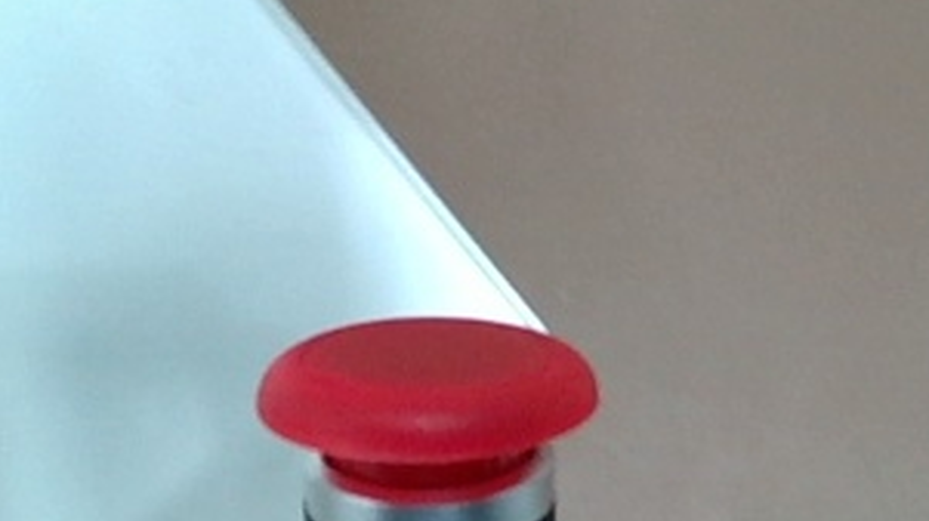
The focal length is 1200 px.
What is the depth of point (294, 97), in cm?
30.1
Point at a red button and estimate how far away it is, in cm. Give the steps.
Pixel: (418, 405)
Edge pixels: (260, 410), (594, 410)
Size in pixels = 594 − 260 = 334 px
Actual size ≈ 3.9 cm
Depth = focal length × actual size ÷ size in pixels = 1200 × 3.9 ÷ 334 = 14.0 cm
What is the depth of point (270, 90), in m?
0.301
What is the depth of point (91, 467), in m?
0.288
